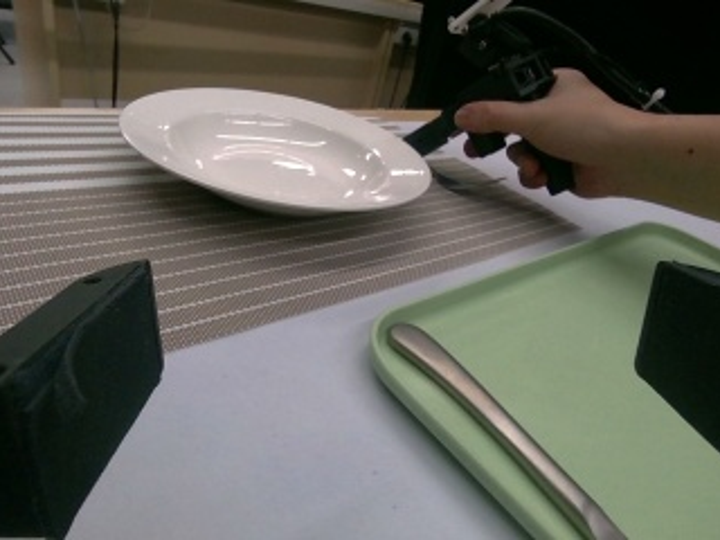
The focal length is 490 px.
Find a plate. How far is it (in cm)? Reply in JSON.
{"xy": [277, 147], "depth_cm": 39.7}
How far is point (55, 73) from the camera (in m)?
1.369
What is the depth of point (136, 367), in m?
0.082
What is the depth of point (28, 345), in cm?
6.1
